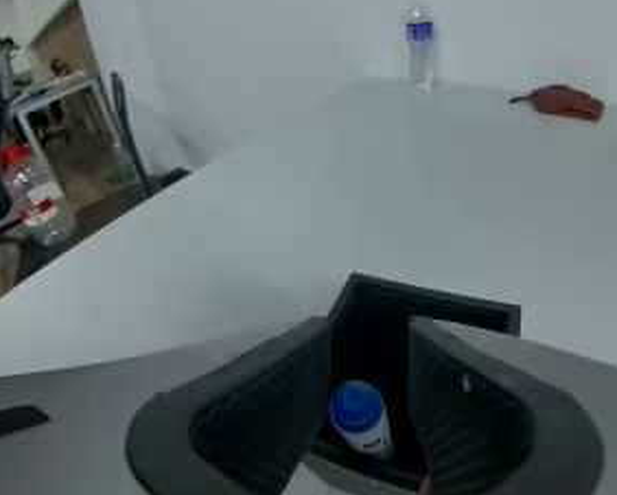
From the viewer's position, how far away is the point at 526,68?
19.80 inches

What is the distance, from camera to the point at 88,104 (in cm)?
240.8

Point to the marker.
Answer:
[355,417]

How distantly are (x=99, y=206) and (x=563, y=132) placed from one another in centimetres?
200.3

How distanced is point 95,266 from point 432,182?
45.1cm

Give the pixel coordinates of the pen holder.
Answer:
(432,309)

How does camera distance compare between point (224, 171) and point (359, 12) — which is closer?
point (224, 171)

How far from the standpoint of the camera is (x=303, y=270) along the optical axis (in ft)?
1.126

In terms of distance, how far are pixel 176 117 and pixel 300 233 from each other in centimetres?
160.3

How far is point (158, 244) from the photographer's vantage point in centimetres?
42.2

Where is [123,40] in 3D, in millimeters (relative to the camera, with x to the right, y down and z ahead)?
(-1011, -1009, 1407)

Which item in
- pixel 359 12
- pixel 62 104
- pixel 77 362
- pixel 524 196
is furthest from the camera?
pixel 62 104

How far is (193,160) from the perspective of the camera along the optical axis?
1.824 metres

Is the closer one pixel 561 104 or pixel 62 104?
pixel 561 104

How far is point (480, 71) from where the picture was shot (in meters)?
0.569

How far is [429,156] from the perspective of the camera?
44.3 cm

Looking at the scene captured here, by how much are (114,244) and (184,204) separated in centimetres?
11.2

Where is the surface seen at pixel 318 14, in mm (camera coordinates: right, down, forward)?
(12, -600, 718)

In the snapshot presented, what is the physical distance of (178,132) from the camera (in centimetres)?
175.0
